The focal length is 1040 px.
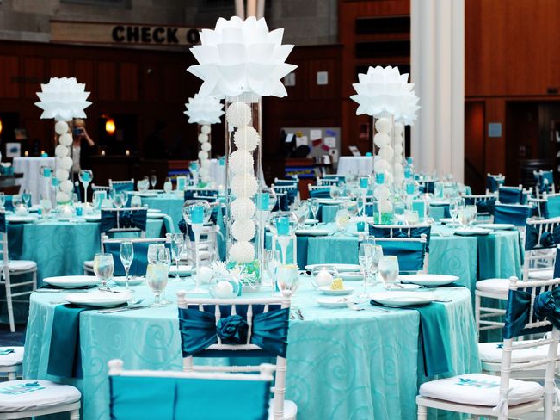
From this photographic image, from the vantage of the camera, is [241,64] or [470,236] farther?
[470,236]

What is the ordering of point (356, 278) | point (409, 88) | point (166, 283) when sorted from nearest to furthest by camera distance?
point (166, 283) → point (356, 278) → point (409, 88)

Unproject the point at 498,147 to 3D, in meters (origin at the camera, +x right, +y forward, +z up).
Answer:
(4.49, 21.34, 1.28)

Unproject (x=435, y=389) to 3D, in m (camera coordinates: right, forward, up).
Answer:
(0.63, 4.19, -0.72)

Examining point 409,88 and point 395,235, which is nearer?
point 395,235

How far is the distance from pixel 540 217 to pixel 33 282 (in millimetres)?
4815

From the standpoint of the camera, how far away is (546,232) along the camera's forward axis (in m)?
6.91

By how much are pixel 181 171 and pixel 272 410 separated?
1415 cm

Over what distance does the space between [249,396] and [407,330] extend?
6.12 feet

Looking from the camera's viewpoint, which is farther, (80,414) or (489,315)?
(489,315)

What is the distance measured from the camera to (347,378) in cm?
408

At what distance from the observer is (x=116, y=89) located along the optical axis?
76.6ft

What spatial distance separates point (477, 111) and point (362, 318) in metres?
18.3

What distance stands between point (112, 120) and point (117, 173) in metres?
3.41

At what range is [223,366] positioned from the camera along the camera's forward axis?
3.88 metres

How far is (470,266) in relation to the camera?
7457 mm

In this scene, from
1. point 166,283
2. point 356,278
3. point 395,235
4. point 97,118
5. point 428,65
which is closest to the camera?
point 166,283

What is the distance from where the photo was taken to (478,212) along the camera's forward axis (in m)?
9.61

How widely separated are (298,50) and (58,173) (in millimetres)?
14101

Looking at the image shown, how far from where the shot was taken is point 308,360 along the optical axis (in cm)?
402

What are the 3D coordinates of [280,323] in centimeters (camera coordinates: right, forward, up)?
(0, 360, -39)

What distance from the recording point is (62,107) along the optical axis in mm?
10081

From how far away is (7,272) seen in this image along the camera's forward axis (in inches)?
334
